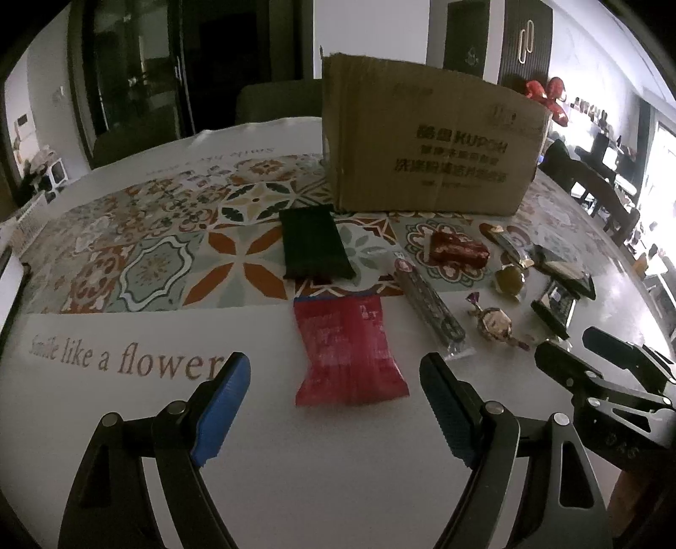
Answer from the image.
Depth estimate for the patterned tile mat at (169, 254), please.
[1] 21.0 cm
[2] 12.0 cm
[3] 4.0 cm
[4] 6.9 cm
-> [1] 21.0 cm
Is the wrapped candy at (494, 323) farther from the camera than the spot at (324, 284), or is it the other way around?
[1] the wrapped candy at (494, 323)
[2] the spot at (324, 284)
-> [2] the spot at (324, 284)
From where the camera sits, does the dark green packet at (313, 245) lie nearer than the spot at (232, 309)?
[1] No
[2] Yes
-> [1] No
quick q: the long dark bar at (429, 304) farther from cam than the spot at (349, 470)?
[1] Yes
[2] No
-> [1] Yes
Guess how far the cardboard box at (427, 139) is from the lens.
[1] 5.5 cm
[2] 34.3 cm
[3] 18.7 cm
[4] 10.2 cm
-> [3] 18.7 cm
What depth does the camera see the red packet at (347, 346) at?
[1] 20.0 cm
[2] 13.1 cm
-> [2] 13.1 cm
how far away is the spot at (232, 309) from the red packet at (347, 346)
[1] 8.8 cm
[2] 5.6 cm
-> [1] 8.8 cm
